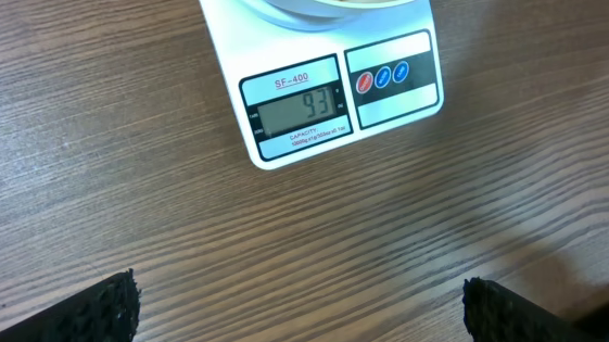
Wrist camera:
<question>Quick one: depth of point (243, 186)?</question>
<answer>24.8 cm from the camera.</answer>
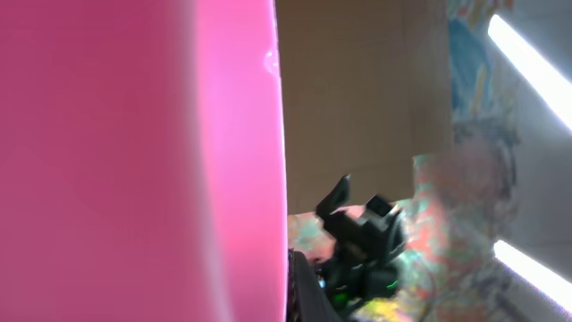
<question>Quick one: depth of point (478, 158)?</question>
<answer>255.3 cm from the camera.</answer>
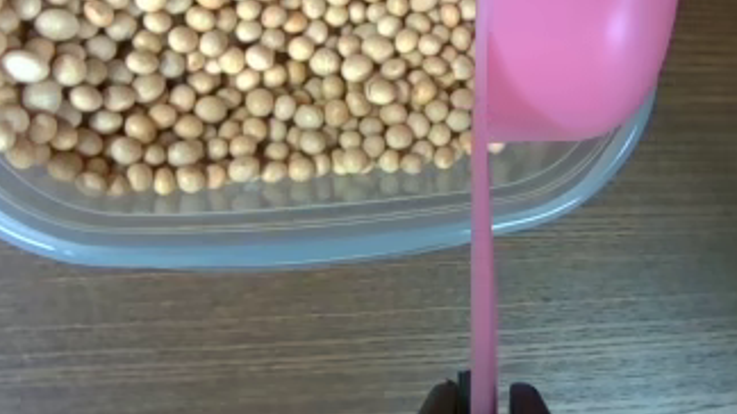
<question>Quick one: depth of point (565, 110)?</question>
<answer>11.8 cm from the camera.</answer>
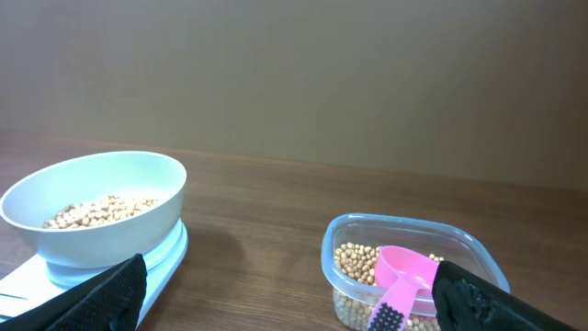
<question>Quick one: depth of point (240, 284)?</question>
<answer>33.2 cm from the camera.</answer>
